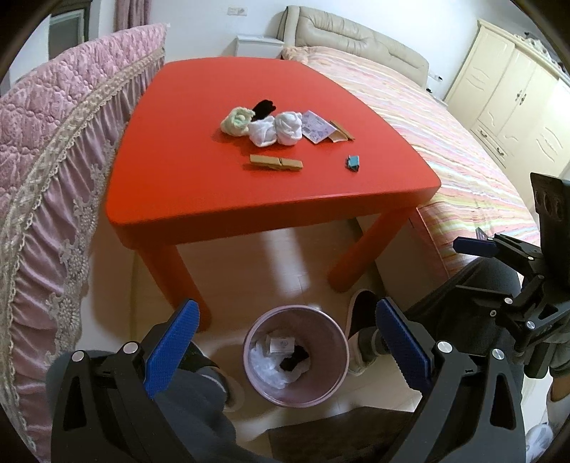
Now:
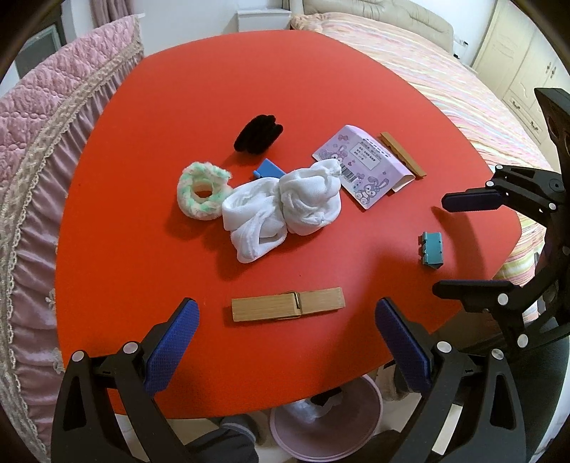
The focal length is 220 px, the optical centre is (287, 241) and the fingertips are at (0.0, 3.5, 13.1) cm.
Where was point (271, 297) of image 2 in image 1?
[268, 157]
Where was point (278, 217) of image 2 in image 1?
[273, 130]
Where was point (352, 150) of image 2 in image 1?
[310, 120]
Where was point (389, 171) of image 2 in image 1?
[328, 128]
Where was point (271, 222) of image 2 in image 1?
[271, 131]
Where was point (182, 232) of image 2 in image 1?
[222, 140]
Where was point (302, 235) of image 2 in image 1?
[283, 144]
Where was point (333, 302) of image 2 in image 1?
[297, 164]
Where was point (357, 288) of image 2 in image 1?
[308, 169]
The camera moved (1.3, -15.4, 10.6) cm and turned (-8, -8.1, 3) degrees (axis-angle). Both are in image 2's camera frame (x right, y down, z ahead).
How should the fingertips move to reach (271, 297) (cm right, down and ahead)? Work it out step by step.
Same point in image 1: (268, 157)
Lens distortion: small
Corrected for the turn = (268, 157) rotated by (8, 8.1, -3) degrees = (293, 120)
Shift in y = 120 − 297 = -177 px
Pixels from centre = 120 − 241 = -121 px
Depth = (focal length × move down − pixels from centre × move ahead) ÷ shift = (220 × (-15.4) − (-121) × 10.6) ÷ (-177) = (-3388 − (-1282.6)) ÷ (-177) = -2105.4 ÷ (-177) = 11.9 cm
Right of the camera = (x − centre x) × depth ÷ focal length = (271 − 287) × 11.9 ÷ 220 = -0.9 cm
Down from the camera = (y − centre y) × depth ÷ focal length = (297 − 241) × 11.9 ÷ 220 = 3.0 cm
Offset = (right, down, depth) − fingertips = (-0.9, 3.0, 11.9) − (0.0, 3.5, 13.1) = (-0.9, -0.5, -1.2) cm
Between the fingers? yes
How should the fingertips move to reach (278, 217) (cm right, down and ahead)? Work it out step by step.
Same point in image 1: (273, 130)
Lens distortion: too large to triangulate
Depth ≈ 11.2 cm
Right of the camera = (x − centre x) × depth ÷ focal length = (278 − 287) × 11.2 ÷ 220 = -0.5 cm
Down from the camera = (y − centre y) × depth ÷ focal length = (217 − 241) × 11.2 ÷ 220 = -1.2 cm
Offset = (right, down, depth) − fingertips = (-0.5, -1.2, 11.2) − (0.0, 3.5, 13.1) = (-0.5, -4.7, -1.9) cm
Between the fingers? no
